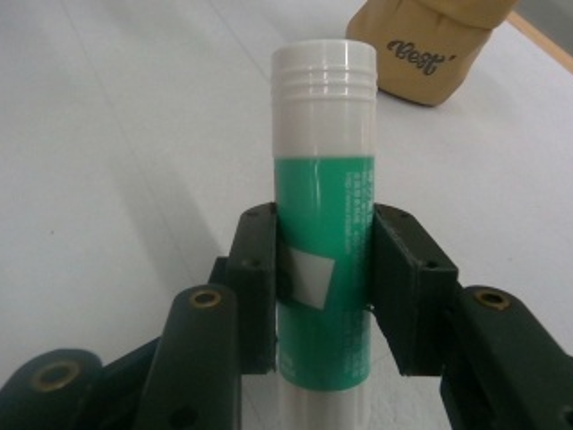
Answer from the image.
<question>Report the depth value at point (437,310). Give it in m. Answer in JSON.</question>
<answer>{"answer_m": 0.074}</answer>
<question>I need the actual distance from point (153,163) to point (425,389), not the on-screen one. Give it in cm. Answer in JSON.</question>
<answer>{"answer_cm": 15.1}</answer>
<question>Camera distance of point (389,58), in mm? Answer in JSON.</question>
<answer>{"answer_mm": 236}</answer>
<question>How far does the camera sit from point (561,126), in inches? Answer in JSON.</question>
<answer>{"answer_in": 11.6}</answer>
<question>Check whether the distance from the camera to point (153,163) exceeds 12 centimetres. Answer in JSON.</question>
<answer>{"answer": true}</answer>
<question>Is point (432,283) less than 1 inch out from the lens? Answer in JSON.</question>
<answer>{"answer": false}</answer>
